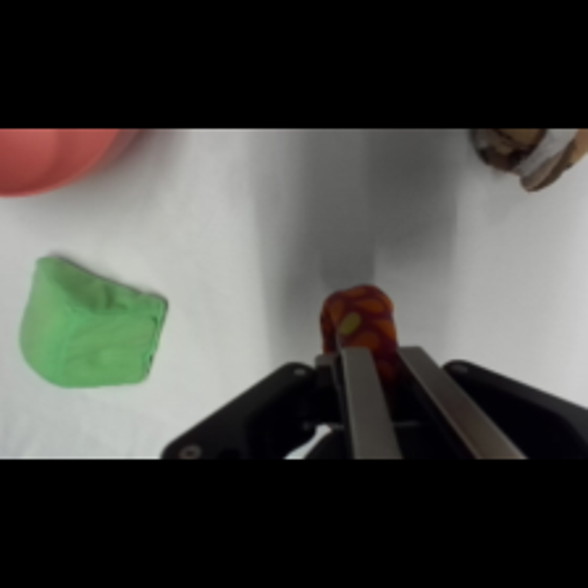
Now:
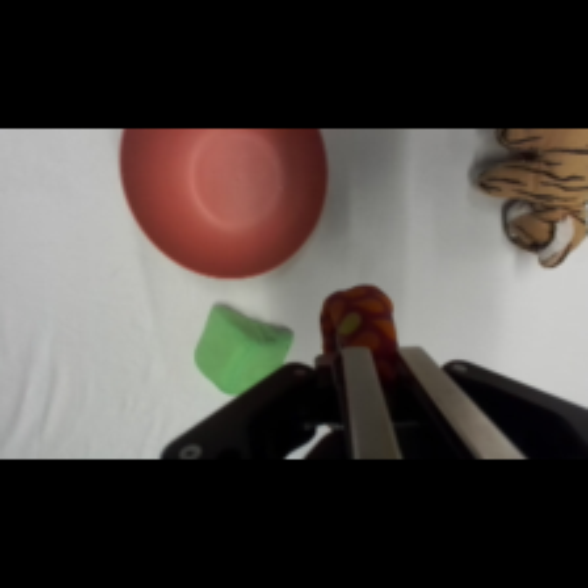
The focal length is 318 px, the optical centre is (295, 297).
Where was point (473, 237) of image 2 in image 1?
[425, 155]
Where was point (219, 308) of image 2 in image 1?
[46, 260]
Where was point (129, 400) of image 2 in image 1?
out of view
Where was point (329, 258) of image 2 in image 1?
[208, 185]
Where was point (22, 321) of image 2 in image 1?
out of view
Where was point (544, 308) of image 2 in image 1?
[529, 271]
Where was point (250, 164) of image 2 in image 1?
out of view
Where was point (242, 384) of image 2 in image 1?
[80, 372]
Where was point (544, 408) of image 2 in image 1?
on the gripper
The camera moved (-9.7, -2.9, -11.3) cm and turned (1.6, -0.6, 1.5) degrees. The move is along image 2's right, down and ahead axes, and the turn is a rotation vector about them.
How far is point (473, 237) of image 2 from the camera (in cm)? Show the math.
In image 1: (425, 155)
Lens distortion: small
With the camera's turn undone = (425, 155) rotated by (-1.6, 0.6, -1.5) degrees = (424, 162)
Disparity in y = 162 - 237 = -75 px
Pixels from centre = 162 - 297 = -135 px
Depth = (focal length · move down - pixels from centre · move ahead) / disparity = (318 · (-2.9) - (-135) · (-11.3)) / (-75) = (-922.2 - 1525.5) / (-75) = -2447.7 / (-75) = 32.6 cm
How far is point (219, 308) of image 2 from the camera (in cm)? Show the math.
In image 1: (46, 260)
Lens distortion: small
With the camera's turn undone = (46, 260) rotated by (-1.6, 0.6, -1.5) degrees = (51, 276)
Disparity in x = 51 - 219 = -168 px
Pixels from centre = 51 - 295 = -244 px
Depth = (focal length · move right - pixels from centre · move ahead) / disparity = (318 · (-9.7) - (-244) · (-11.3)) / (-168) = (-3084.6 - 2757.2) / (-168) = -5841.8 / (-168) = 34.8 cm
